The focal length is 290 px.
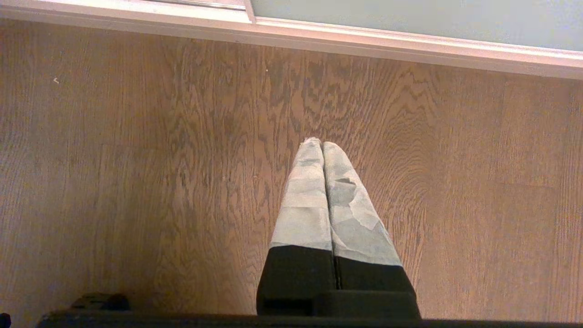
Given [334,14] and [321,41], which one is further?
[321,41]

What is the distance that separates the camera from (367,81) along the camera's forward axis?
562 mm

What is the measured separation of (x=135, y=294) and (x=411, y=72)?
2.252 ft

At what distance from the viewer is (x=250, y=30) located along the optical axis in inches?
20.24

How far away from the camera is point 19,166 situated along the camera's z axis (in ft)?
1.823

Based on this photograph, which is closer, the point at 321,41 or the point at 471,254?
the point at 321,41

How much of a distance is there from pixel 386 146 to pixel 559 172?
0.362 meters

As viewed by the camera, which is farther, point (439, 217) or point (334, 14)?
point (439, 217)

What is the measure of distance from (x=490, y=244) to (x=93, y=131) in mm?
812

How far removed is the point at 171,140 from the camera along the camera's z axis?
0.560 meters

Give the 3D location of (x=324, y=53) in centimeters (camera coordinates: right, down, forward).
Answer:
(6.0, -21.2, 56.0)

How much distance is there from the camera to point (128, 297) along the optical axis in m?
0.567

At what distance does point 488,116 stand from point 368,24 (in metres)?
0.315

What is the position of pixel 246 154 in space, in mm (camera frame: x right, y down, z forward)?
(-88, -20, 562)

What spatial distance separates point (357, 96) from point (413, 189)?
211 millimetres

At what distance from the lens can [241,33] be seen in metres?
0.529

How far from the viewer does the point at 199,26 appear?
1.701 ft

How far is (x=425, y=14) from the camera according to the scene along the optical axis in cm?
42.0

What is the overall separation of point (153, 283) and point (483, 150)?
69.6cm

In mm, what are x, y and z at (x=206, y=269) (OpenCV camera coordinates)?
(-166, 203, 567)

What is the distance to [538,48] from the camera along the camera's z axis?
0.477 metres
